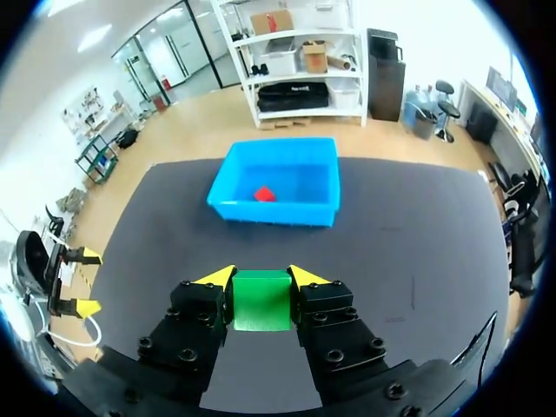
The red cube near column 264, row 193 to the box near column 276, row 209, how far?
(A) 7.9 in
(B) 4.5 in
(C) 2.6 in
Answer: (C)
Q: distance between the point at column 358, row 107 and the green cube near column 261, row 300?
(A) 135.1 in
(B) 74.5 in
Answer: (B)
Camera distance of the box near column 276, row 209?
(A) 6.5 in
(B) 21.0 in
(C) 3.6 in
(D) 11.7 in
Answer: (D)
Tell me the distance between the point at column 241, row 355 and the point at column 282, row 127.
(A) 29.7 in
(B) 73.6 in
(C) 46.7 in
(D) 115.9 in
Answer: (B)
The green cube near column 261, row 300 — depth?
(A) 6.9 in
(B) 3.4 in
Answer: (B)
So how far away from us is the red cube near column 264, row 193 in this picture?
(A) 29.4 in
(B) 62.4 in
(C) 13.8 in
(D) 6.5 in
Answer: (C)
